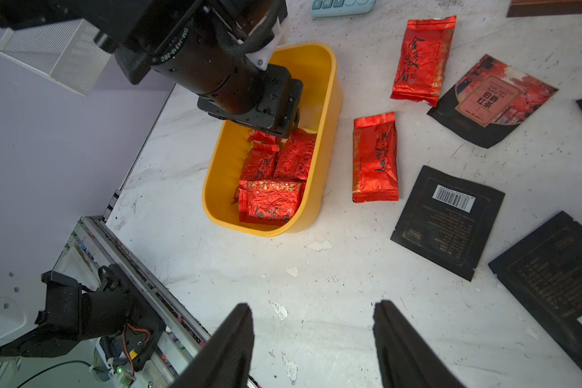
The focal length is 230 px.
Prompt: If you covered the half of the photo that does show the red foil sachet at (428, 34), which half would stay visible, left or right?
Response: left

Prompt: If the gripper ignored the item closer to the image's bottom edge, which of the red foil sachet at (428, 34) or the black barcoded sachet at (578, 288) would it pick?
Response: the red foil sachet

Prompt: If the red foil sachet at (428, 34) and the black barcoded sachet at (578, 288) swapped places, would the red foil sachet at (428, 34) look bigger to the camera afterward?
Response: yes

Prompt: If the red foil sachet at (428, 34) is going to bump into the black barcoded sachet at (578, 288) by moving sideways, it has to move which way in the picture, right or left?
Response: right

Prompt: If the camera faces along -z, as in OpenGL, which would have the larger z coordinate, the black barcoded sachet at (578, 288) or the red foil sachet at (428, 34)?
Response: the black barcoded sachet

